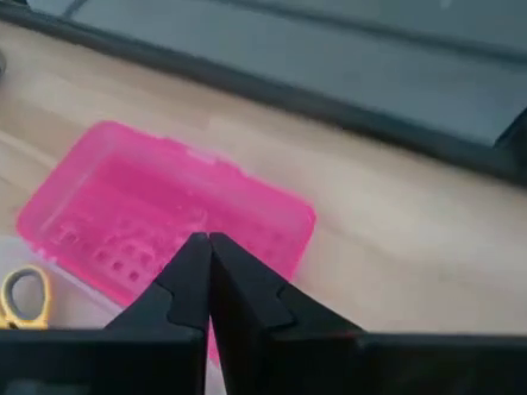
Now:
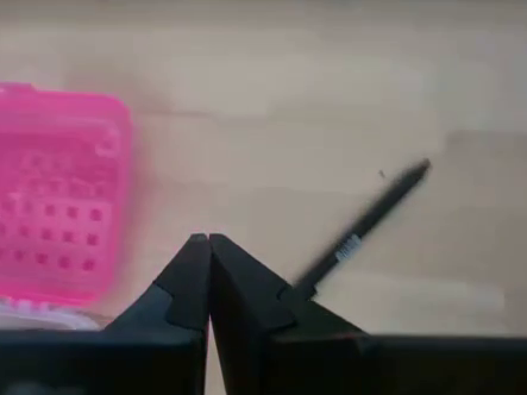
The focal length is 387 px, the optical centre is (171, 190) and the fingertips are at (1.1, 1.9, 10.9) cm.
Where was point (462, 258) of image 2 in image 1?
out of view
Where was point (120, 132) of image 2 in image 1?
[301, 231]
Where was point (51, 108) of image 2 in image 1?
[248, 191]
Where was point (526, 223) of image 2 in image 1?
out of view
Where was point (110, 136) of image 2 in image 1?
[286, 230]
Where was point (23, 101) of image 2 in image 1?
[226, 177]
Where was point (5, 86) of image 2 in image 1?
[218, 161]
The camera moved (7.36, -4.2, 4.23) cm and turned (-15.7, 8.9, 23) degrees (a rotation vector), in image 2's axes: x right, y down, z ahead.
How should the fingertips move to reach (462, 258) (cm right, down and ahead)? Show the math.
Match in image 1: out of view, so can't triangulate
Depth by eye ≈ 22.3 cm
Right of the camera ≈ 17.0 cm
Down from the camera ≈ 4.0 cm
From the fingertips = (right, down, depth) - fingertips = (17.0, 4.0, 22.3) - (1.1, 1.9, 10.9) = (15.9, 2.1, 11.4) cm
Between the fingers? no
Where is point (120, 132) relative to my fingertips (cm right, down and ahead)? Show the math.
Match in image 1: (301, 231)
Lens distortion: small
Corrected for the turn = (301, 231) rotated by (15.7, -8.9, -23) degrees = (225, 85)
Parallax in x = 225 - 120 = 105 px
Pixels from centre = 225 - 171 = 54 px
Depth = (focal length × move right - pixels from centre × move ahead) / parallax = (387 × 7.36 - 54 × 4.23) / 105 = (2848.32 - 228.42) / 105 = 2619.9 / 105 = 25.0 cm
Right of the camera = (x - centre x) × depth / focal length = (120 - 171) × 25.0 / 387 = -3.3 cm
Down from the camera = (y - centre y) × depth / focal length = (132 - 190) × 25.0 / 387 = -3.7 cm
From the fingertips = (right, down, depth) - fingertips = (-3.3, -3.7, 25.0) - (1.1, 1.9, 10.9) = (-4.4, -5.6, 14.1) cm
Between the fingers? no
